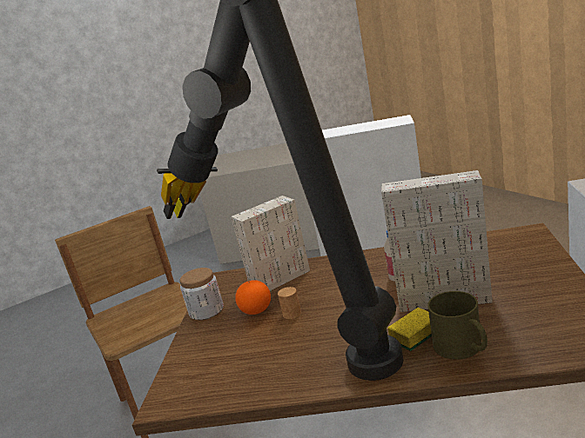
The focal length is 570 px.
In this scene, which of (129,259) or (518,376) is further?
(129,259)

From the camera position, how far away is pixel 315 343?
47.14 inches

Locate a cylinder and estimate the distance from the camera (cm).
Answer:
(289, 302), 129.3 cm

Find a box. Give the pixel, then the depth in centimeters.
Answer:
(272, 242), 142.7 centimeters

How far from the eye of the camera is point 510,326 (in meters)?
1.11

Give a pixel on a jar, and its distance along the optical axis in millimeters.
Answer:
[201,294], 1358 millimeters

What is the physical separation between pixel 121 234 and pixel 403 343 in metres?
1.77

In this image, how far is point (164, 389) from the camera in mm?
1163

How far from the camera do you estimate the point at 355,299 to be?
1.01m

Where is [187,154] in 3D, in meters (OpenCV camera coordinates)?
(-0.190, -0.118, 1.054)

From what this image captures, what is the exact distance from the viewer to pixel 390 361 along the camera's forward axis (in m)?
1.04

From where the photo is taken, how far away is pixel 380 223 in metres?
2.52

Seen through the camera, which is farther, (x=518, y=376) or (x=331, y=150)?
(x=331, y=150)

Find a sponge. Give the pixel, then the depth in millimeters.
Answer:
(412, 328), 1114 millimeters

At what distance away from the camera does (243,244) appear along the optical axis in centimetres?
141.5

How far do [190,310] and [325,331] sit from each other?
13.78 inches

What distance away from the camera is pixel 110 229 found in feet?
8.37

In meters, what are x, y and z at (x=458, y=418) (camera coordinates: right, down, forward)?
(0.638, 0.769, 2.180)

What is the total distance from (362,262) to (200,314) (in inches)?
20.74

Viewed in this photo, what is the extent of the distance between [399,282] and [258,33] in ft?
1.97
